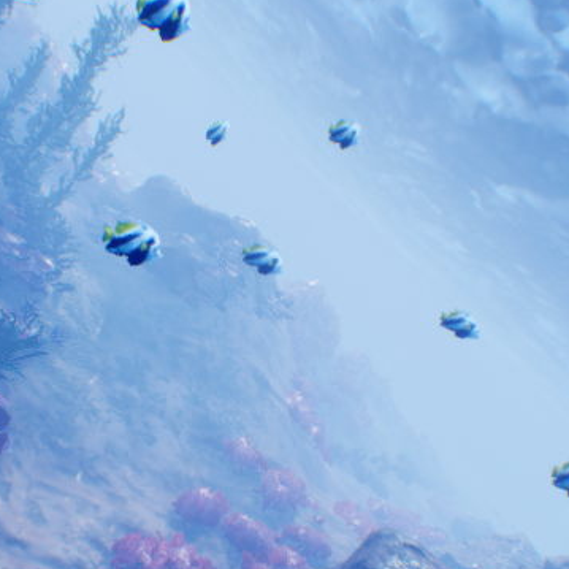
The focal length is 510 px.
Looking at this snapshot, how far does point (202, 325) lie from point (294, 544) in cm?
823

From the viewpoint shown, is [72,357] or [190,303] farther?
[190,303]

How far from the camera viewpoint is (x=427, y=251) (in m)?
46.9

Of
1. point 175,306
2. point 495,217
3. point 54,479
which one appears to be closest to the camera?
point 54,479

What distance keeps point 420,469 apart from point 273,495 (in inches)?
1147

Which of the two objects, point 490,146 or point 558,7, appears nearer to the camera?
point 558,7

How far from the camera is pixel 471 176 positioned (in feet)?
81.7

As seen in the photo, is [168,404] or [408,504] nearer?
[168,404]

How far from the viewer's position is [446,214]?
108ft

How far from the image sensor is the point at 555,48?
46.1 feet

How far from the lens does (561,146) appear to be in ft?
56.7

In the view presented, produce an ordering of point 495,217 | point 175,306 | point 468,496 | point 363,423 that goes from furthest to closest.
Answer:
point 468,496 > point 363,423 > point 495,217 > point 175,306

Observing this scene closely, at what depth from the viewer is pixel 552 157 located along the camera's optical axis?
1824 centimetres

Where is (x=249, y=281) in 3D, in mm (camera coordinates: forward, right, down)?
(21646, -1595, 9)

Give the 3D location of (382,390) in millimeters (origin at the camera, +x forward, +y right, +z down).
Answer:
(37869, 7013, 8076)

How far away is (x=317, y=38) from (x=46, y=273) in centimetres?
1802

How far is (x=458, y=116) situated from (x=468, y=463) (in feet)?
222

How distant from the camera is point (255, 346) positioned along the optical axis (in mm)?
19510

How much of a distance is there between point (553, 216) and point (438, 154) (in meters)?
6.29

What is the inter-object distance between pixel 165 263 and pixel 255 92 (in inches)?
1312

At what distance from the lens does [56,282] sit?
1455 cm

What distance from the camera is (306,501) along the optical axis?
48.3 ft

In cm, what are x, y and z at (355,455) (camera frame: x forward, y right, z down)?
(2692, 372, 933)
